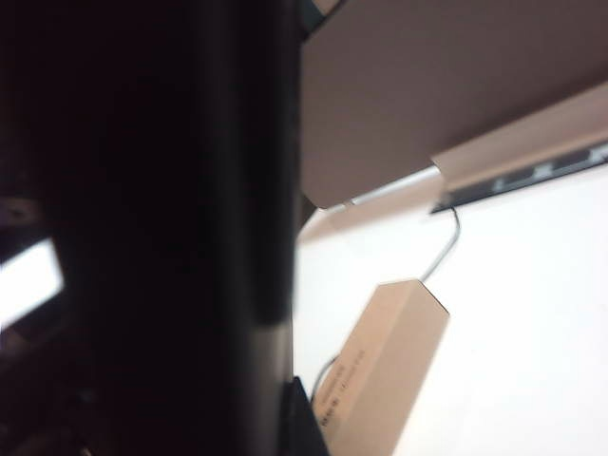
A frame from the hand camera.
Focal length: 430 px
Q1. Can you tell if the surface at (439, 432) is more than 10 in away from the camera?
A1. yes

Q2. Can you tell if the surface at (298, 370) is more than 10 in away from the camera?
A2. yes

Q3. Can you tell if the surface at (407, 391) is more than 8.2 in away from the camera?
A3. yes

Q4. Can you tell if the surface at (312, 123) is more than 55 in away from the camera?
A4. no

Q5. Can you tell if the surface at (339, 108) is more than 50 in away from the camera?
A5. no

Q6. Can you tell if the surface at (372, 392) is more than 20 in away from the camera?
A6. no

